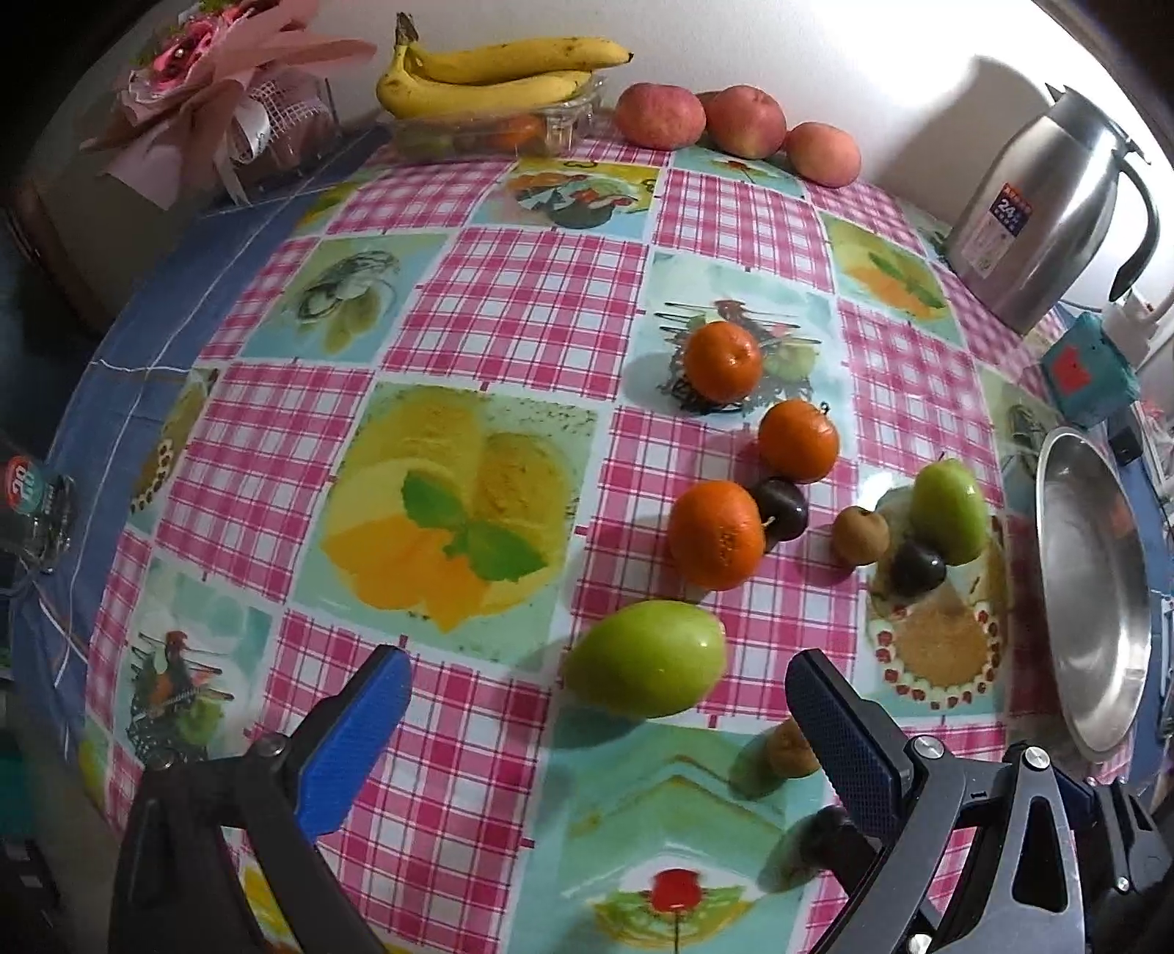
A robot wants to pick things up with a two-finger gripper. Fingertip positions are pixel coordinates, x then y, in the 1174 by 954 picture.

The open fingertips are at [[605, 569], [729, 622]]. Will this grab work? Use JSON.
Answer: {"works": false, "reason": "slips"}

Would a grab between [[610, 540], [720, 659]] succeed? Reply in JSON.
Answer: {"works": false, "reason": "slips"}

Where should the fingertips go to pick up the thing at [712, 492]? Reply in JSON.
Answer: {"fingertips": [[649, 494], [759, 603]]}

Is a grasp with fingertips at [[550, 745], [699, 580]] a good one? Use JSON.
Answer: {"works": false, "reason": "blocked"}

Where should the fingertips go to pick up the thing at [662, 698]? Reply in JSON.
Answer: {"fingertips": [[635, 744], [641, 579]]}

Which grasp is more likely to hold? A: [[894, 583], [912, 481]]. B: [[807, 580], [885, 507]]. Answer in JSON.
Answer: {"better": "B", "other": "misses"}

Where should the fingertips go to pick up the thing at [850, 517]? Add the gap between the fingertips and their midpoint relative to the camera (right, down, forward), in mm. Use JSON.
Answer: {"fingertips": [[825, 492], [872, 591]], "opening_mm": 48, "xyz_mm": [110, 10, 173]}

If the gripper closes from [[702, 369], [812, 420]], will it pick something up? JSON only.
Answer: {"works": false, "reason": "finger_hits_object"}

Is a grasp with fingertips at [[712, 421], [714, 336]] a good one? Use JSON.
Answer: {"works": true}

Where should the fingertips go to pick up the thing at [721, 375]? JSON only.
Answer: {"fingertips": [[660, 352], [772, 403]]}

